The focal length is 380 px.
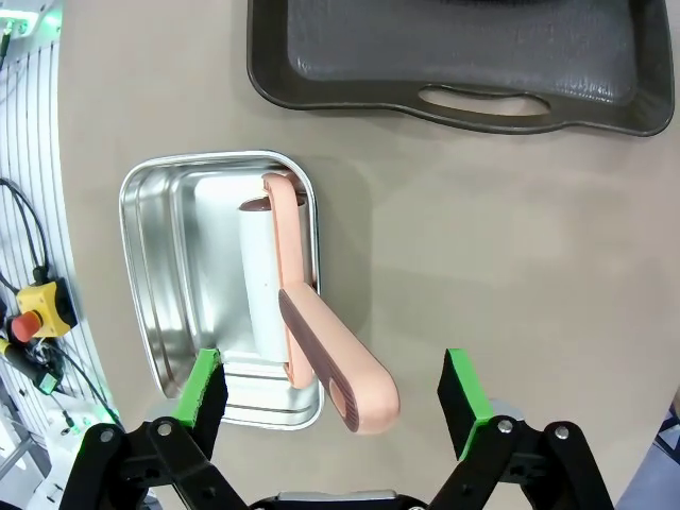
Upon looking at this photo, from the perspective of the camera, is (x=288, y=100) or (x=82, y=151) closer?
(x=288, y=100)

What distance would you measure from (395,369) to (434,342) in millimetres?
37

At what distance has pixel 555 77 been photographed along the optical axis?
0.208m

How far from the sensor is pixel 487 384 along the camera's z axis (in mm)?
287

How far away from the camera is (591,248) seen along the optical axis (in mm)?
244

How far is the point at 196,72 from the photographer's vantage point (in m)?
0.239

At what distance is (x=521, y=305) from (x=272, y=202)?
0.627 feet

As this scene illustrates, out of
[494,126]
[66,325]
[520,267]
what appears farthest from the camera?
[66,325]

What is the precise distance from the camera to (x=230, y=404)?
271 mm

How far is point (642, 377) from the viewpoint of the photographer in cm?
27.2

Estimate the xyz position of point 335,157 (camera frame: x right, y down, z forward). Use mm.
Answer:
(-4, -69, 247)

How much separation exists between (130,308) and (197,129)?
0.168 metres

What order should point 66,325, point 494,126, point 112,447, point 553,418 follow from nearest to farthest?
1. point 112,447
2. point 494,126
3. point 553,418
4. point 66,325

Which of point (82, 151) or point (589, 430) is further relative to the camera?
point (589, 430)

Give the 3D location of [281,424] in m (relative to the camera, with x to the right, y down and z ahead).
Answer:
(-0.042, 0.112, 0.250)

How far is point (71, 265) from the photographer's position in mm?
473

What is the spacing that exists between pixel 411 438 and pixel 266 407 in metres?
0.134

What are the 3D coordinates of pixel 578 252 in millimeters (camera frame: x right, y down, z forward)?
(174, -8, 246)

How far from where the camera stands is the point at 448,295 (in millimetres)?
267

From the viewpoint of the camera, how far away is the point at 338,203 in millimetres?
256

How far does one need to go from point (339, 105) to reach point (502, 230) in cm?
13.6

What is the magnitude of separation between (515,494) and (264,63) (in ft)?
1.470

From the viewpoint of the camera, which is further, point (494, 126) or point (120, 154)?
point (120, 154)
